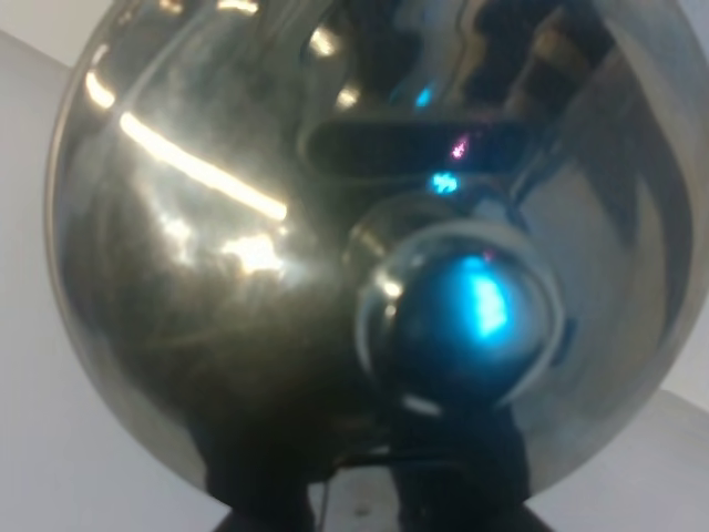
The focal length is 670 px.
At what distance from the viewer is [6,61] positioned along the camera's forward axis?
339 mm

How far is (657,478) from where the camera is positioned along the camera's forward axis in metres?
0.30

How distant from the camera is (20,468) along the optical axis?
0.27m

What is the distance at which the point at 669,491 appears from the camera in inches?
11.82

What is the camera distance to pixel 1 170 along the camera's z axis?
31.6cm

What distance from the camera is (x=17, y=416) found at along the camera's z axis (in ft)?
0.90

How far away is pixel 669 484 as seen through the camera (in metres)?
0.30
